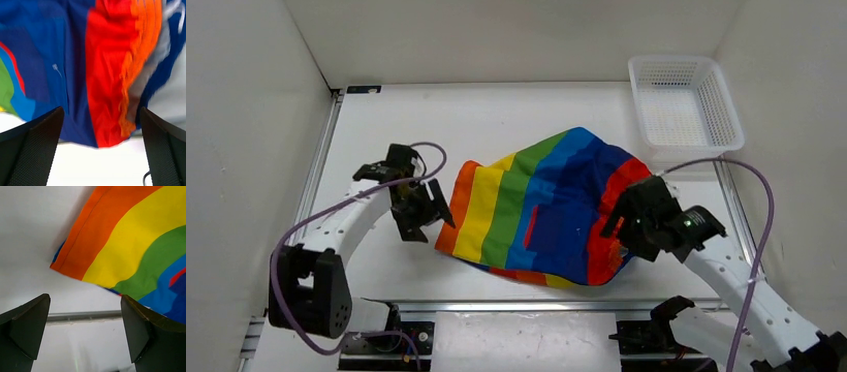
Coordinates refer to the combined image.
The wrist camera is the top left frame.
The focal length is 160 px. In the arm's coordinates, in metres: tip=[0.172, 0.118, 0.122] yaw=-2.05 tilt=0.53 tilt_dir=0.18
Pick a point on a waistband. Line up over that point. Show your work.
Waistband: pixel (138, 46)
Going straight down, the gripper lands at: (121, 82)
Gap right in the picture ~ 0.015 m
Gap up in the picture ~ 0.046 m
Picture right, in the arm's axes = (cos(yaw), sin(yaw)) = (cos(-2.05), sin(-2.05)) = (-0.461, -0.887)
Picture up, in the arm's axes = (-sin(yaw), cos(yaw)) = (0.887, -0.461)
Move = gap right * picture right + gap up * picture up = 0.015 * (-0.461, -0.887) + 0.046 * (0.887, -0.461) = (0.034, -0.035) m
Goal = tip + move = (0.172, 0.118) + (0.034, -0.035) = (0.206, 0.083) m
Distance to move = sqrt(0.034**2 + (-0.035)**2) = 0.049 m
Lined up before moving (within 0.02 m)? 0.049 >= 0.02, so no
